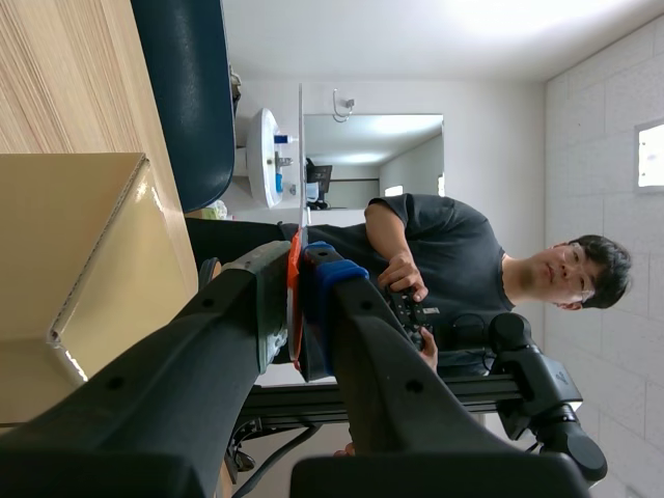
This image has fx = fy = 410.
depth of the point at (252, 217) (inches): 94.0
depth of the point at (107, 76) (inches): 13.9
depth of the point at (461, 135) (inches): 103.1
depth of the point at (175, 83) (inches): 19.6
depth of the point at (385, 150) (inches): 122.8
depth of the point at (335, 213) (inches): 111.4
